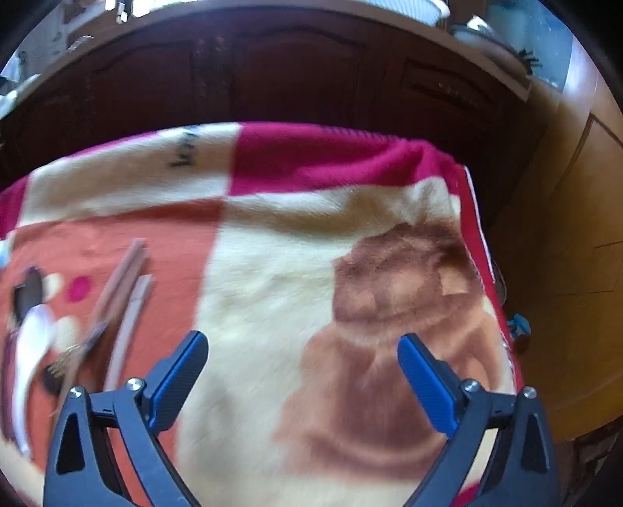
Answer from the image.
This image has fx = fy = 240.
Do you think the point at <242, 225> or the point at <477, 226> is closer to the camera? Return JSON.

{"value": "point at <242, 225>"}

Work out how far the point at <467, 202> is from the camera's viewpoint. In inches, please. Return JSON.

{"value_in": 8.5}

Which one is more in the foreground, the point at <293, 375> or the point at <328, 258>? Return JSON.

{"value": "point at <293, 375>"}

Give the depth of the point at <202, 245> relative to the camera. In inches, please. Return JSON.

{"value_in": 6.9}

Depth reading at the point at <155, 343>, in inches? Return JSON.

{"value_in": 5.0}

How far would I have to move to get from the point at <467, 202> to the point at <242, 225> in a straight line, in inches? Return JSON.

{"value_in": 9.5}

